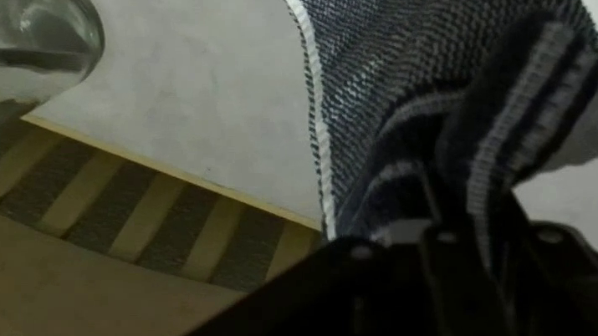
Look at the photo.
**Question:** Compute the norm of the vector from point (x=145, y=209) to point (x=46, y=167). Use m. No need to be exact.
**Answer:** 0.09

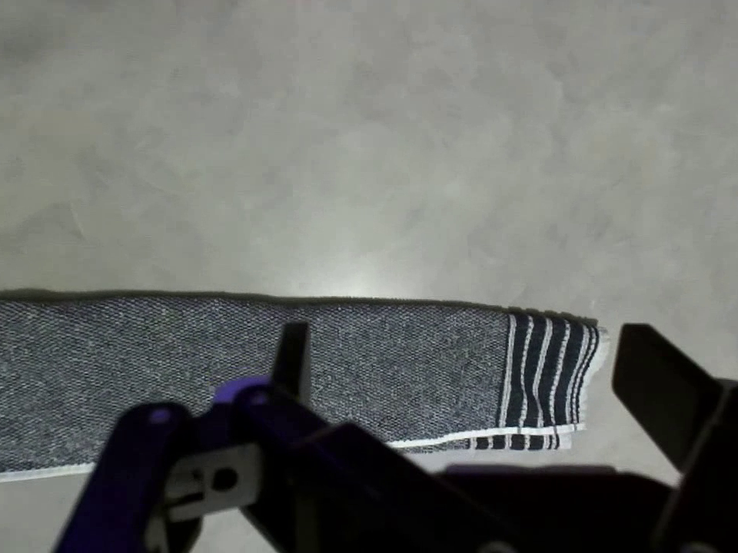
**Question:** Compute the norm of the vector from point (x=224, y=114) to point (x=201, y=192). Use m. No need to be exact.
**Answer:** 0.07

